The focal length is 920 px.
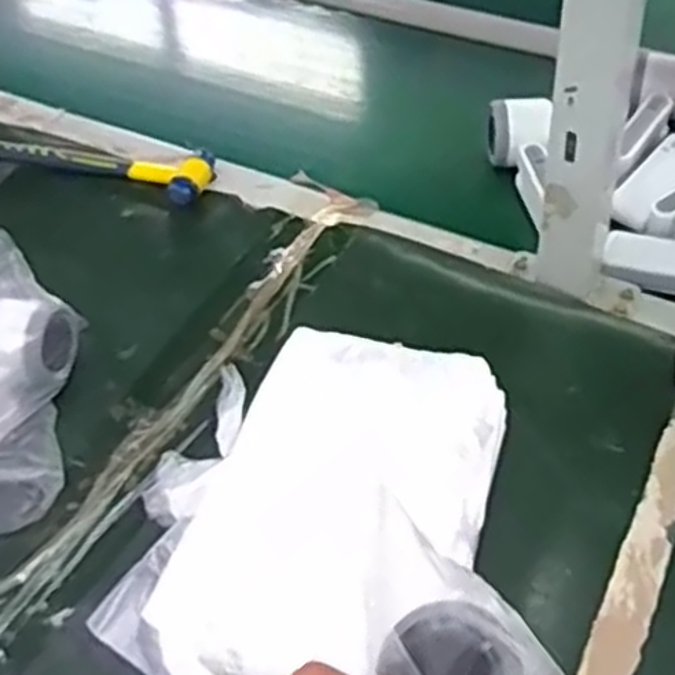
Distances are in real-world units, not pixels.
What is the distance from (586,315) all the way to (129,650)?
37.2 centimetres

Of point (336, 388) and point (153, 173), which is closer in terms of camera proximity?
point (336, 388)

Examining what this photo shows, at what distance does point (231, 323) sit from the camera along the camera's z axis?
69.1 cm

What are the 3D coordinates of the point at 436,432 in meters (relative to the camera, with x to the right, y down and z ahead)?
(0.060, 0.056, 0.555)

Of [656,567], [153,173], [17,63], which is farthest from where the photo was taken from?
[17,63]

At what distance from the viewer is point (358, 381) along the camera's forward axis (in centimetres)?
59.1

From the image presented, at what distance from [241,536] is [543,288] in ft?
0.971

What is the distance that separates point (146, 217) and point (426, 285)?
0.254 metres

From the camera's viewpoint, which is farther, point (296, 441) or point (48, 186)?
point (48, 186)

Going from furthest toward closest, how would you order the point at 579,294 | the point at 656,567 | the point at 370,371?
the point at 579,294 > the point at 370,371 > the point at 656,567

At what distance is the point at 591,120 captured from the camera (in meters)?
0.566

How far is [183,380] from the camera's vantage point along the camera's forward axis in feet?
2.169

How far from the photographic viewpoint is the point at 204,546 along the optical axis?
525 mm

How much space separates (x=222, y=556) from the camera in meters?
0.522

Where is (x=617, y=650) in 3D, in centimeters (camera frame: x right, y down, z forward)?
(15.3, 17.0, 50.8)

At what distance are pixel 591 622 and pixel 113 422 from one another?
334 mm

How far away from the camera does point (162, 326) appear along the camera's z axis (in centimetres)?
69.5

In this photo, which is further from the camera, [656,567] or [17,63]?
[17,63]

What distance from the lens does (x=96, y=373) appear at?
0.675 metres

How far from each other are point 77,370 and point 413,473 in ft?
0.889

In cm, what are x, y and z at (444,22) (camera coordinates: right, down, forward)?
(12.1, -35.7, 100.9)

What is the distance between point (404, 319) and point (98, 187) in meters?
0.309

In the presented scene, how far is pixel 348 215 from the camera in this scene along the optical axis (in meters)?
0.759
